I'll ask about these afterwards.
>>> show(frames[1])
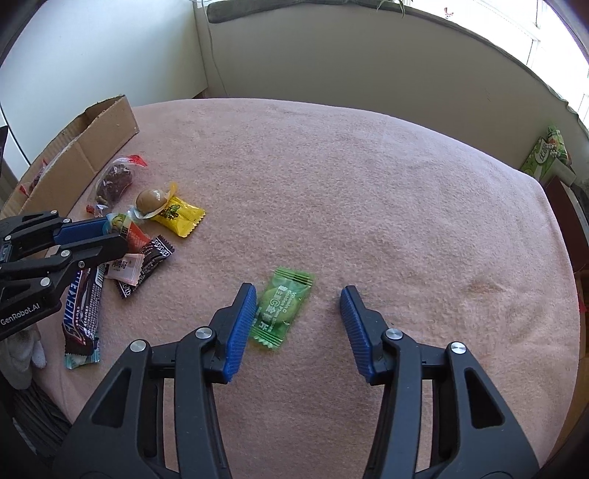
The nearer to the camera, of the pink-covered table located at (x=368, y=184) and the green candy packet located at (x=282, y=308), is the green candy packet.
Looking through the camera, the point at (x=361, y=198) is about 0.163 m away.
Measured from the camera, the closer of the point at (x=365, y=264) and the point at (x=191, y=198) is the point at (x=365, y=264).
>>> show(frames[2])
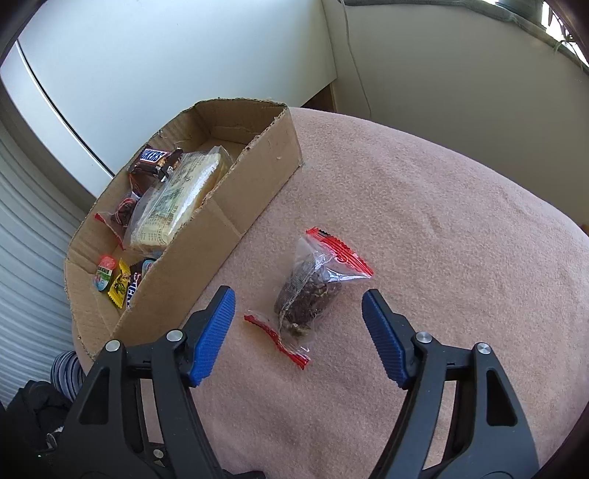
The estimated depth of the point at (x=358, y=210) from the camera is 0.172 m.
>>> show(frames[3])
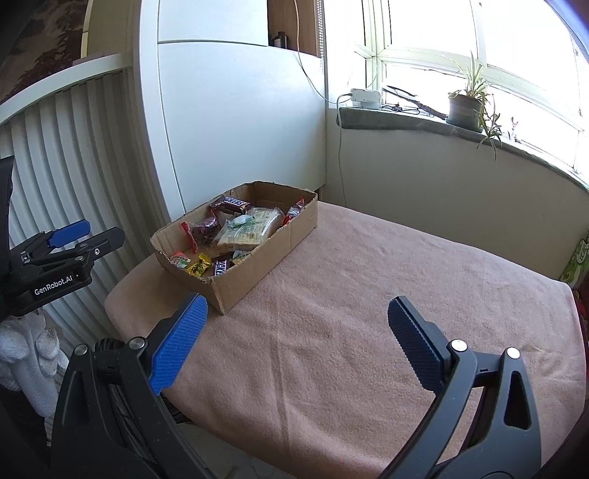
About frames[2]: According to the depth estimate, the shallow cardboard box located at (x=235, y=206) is 0.157 m from the camera.
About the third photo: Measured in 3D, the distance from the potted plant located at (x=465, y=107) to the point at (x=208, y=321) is 0.865 m.
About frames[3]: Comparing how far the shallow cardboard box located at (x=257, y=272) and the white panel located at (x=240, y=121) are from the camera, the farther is the white panel.
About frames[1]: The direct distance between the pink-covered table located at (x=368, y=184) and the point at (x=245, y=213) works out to 0.097 m.
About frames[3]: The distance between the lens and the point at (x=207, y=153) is 0.429 m.
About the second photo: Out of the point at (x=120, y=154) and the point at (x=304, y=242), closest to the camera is the point at (x=304, y=242).
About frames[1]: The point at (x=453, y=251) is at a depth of 0.134 m.
